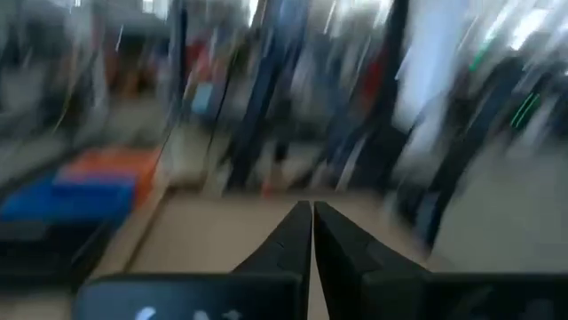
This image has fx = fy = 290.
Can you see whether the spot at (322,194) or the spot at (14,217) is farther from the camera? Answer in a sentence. In terms of distance to the camera, between the spot at (322,194) and the spot at (14,217) the larger belongs to the spot at (322,194).
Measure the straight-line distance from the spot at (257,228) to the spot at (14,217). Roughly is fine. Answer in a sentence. The distance from the spot at (257,228) to the spot at (14,217) is 391 millimeters.
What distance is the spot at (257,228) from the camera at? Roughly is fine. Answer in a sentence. The spot at (257,228) is at a depth of 556 millimeters.
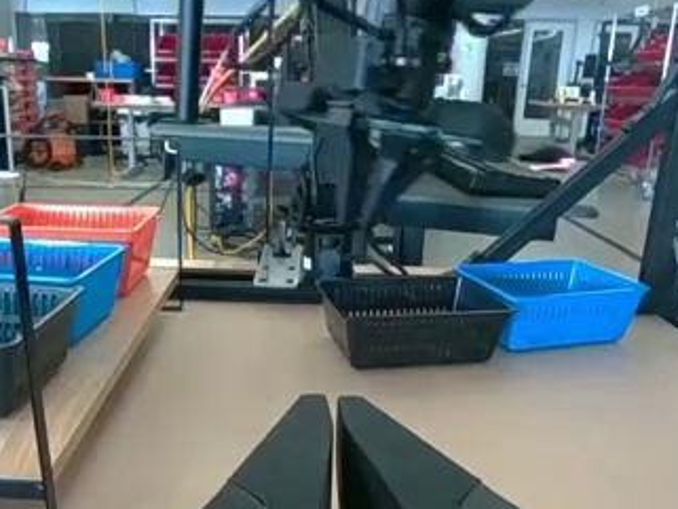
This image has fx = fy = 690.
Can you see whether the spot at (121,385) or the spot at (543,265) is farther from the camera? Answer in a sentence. In terms of distance to the camera, between the spot at (121,385) and the spot at (543,265) the larger belongs to the spot at (543,265).
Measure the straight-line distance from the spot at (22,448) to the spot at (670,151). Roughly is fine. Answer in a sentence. The distance from the spot at (22,448) to the spot at (670,151) is 701 millimeters.
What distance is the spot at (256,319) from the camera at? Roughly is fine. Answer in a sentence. The spot at (256,319) is at a depth of 721 millimeters.
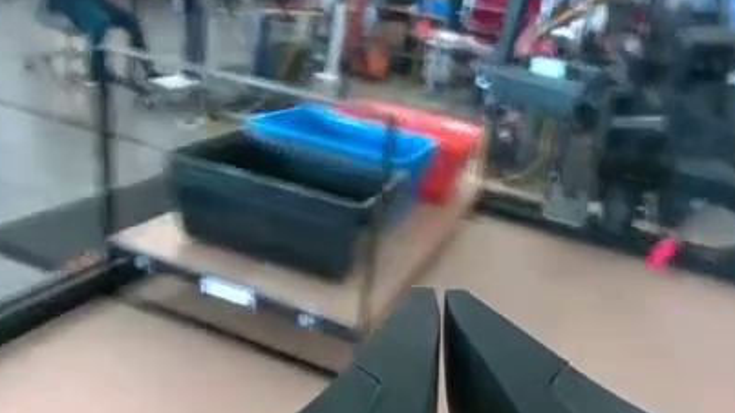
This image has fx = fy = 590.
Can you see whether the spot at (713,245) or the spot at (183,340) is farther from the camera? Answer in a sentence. In terms of distance to the camera, between the spot at (713,245) and the spot at (183,340) the larger belongs to the spot at (713,245).
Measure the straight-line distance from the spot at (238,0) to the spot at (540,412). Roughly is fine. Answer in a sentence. The distance from the spot at (238,0) to the spot at (540,412) is 4020 millimeters.
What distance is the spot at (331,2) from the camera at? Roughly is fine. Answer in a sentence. The spot at (331,2) is at a depth of 3788 millimeters.
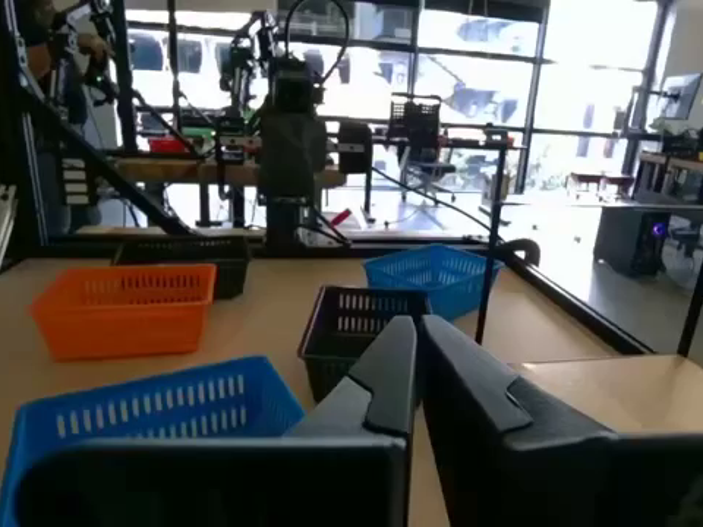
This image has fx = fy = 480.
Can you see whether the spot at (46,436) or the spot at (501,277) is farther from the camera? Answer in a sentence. In terms of distance to the camera, between the spot at (46,436) and the spot at (501,277) the larger belongs to the spot at (501,277).
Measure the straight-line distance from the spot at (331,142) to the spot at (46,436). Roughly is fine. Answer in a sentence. The distance from the spot at (331,142) to the spot at (46,436) is 417 millimeters.
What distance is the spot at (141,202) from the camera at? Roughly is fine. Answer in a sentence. The spot at (141,202) is at a depth of 676 millimeters.
